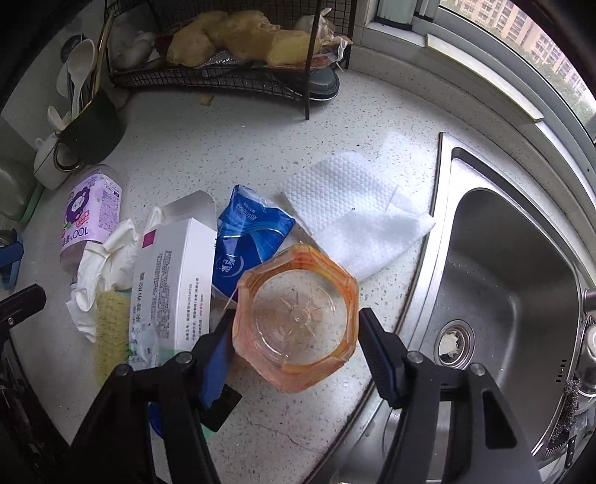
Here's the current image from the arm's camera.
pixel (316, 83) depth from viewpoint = 18.3 centimetres
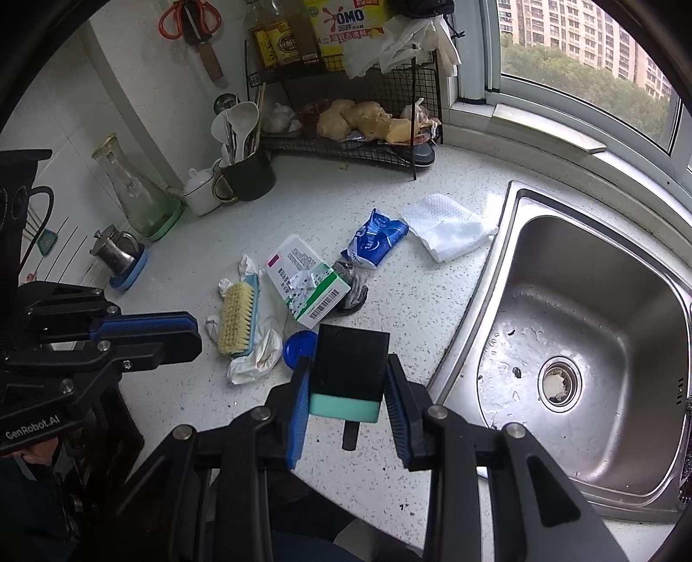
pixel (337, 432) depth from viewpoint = 22.5 centimetres
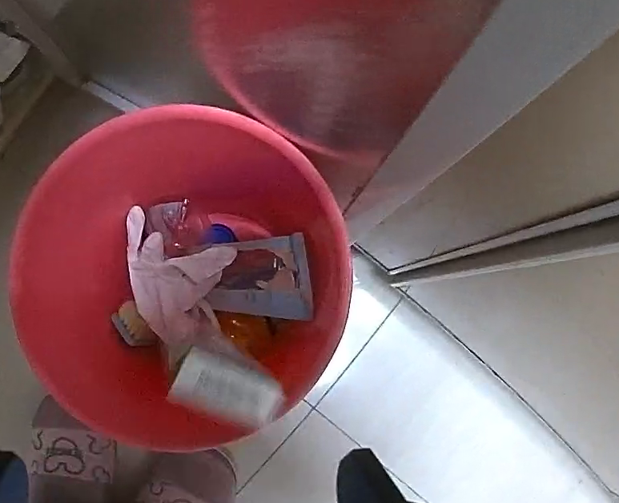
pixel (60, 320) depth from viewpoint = 31.0 centimetres
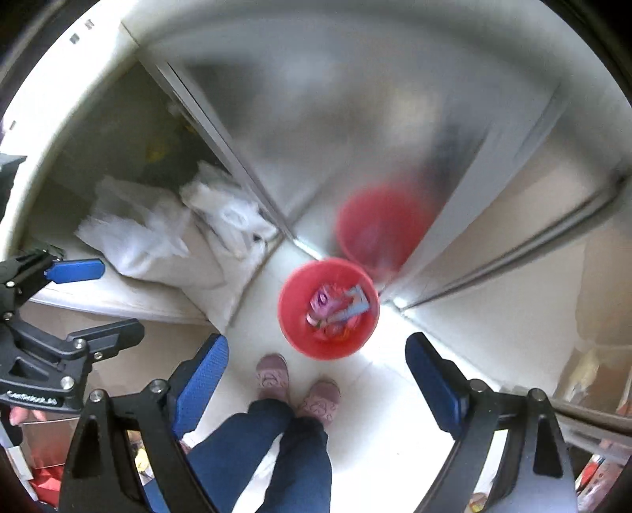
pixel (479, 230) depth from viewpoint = 11.9 centimetres
